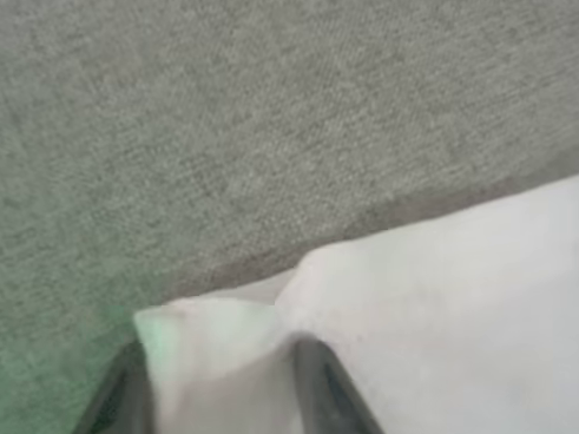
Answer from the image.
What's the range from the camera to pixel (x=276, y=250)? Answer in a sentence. Pixel (x=276, y=250) appears at a camera distance of 10.9 cm.
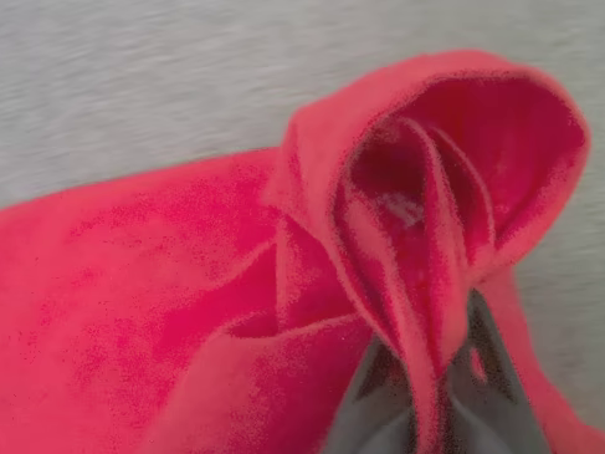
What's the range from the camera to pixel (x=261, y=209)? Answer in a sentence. Pixel (x=261, y=209) appears at a camera distance of 17.2 cm.
